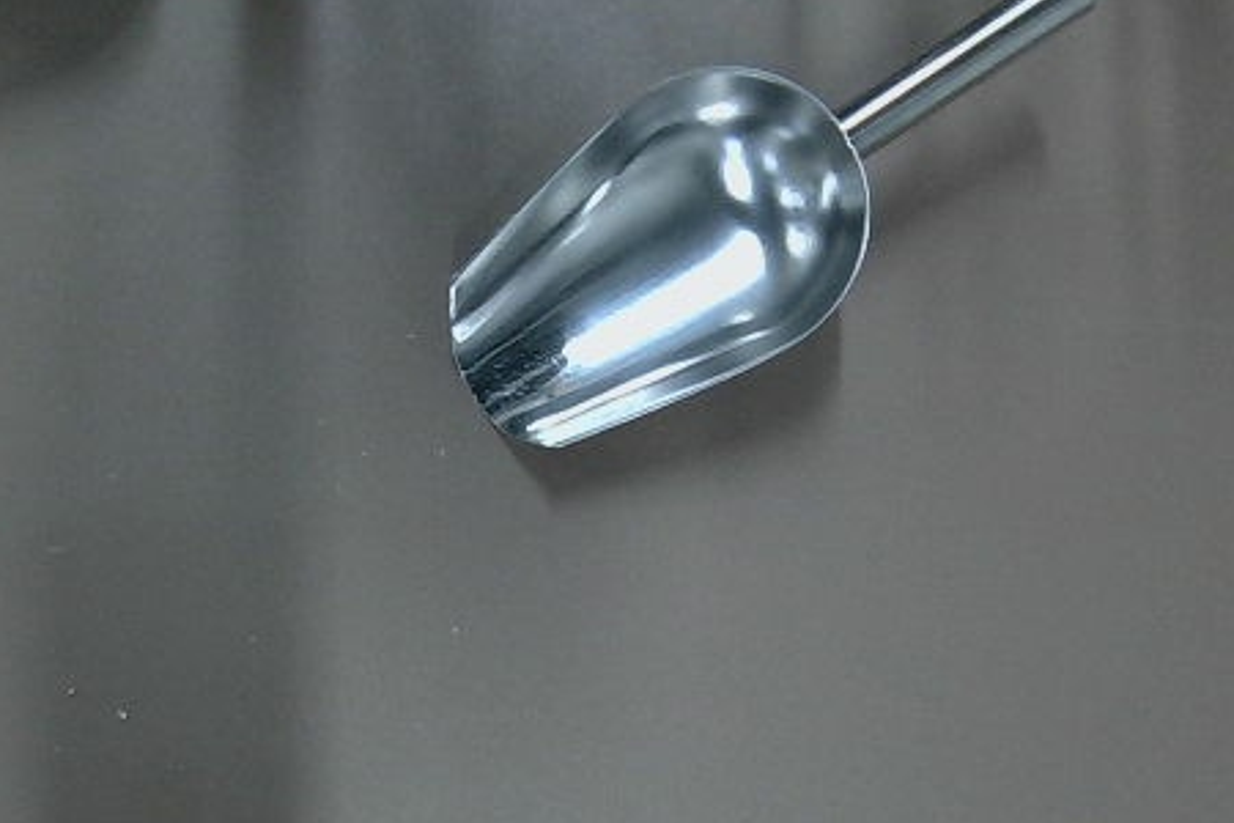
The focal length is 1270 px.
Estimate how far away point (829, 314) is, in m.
0.416
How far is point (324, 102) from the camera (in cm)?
45.6
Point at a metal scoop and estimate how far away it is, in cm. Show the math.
Pixel: (692, 242)
Opposite edges: (694, 73), (855, 278)
Span in the image = sqrt((855 - 694)^2 + (278 - 73)^2) = 261 px
Physical span ≈ 8.7 cm
Distance from the camera = focal length * physical span / span in the image = 1270 * 8.7 / 261 = 42.3 cm
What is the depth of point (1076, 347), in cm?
45.7
